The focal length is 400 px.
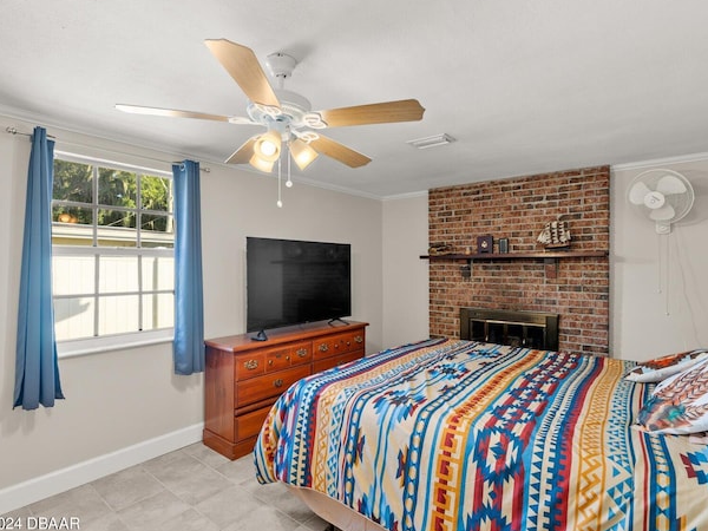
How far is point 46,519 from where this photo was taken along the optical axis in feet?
7.39

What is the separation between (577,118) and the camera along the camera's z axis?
2.52 meters

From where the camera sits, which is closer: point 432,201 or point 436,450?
point 436,450

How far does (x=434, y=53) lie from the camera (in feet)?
5.72

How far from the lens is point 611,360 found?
2885 millimetres

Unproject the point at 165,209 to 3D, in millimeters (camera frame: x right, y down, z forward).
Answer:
(-1564, -466, 3281)

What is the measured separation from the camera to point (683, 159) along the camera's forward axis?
11.2ft

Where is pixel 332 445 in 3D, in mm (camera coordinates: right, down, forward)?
(-111, 910, 2003)

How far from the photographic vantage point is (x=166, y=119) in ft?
8.23

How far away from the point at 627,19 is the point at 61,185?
328 cm

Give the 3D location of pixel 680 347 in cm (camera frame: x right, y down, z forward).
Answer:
(285, 72, 348)

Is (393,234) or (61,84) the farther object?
(393,234)

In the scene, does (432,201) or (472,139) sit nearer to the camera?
(472,139)

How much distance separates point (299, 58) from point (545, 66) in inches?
45.0

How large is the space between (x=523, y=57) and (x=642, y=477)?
67.8 inches

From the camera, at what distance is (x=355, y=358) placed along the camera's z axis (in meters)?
4.18

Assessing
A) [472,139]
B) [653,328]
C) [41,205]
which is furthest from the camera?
[653,328]

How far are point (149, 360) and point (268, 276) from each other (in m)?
1.15

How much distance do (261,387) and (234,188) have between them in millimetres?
1759

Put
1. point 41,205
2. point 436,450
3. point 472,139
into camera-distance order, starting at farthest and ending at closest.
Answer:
point 472,139 → point 41,205 → point 436,450

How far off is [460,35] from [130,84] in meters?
1.63

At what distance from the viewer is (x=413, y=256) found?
5.08 meters

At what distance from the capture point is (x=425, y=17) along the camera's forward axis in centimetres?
149
